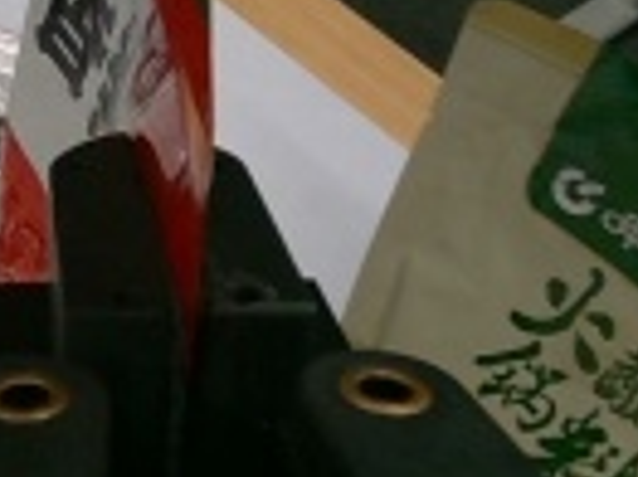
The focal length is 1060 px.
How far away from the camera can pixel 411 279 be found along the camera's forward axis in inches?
12.21

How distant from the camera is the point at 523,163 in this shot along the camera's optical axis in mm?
282

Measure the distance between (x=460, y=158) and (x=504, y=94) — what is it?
22 mm

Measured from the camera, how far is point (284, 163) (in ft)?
1.455

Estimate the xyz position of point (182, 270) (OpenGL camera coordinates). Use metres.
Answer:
(-0.011, -0.002, -0.083)

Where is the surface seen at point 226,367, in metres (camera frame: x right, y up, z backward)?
(-0.007, -0.009, -0.080)

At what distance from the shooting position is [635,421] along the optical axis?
288 mm

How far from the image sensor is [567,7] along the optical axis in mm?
1811

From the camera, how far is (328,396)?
7.3cm

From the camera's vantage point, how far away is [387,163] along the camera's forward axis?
1.523ft

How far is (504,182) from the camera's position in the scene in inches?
11.27

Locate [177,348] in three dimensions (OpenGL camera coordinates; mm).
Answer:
(-11, -8, -79)

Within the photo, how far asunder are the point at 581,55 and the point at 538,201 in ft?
0.130

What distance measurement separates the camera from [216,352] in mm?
79
